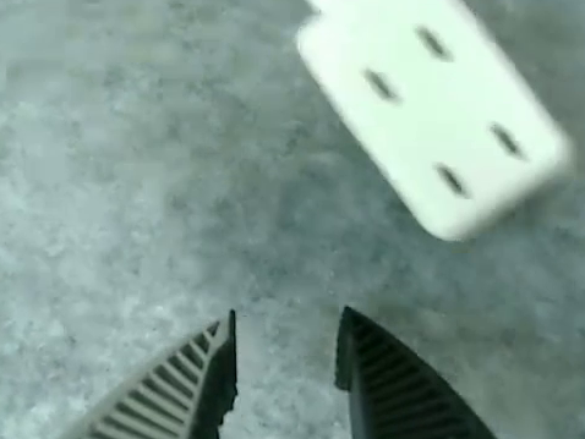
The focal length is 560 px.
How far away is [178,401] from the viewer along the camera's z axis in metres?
0.095

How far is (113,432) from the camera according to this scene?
0.290ft

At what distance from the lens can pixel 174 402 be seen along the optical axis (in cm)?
9.5

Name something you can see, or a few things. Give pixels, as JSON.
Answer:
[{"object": "outlet block", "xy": [435, 92]}]

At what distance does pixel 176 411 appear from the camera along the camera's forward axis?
93 millimetres

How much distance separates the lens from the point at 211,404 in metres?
0.102
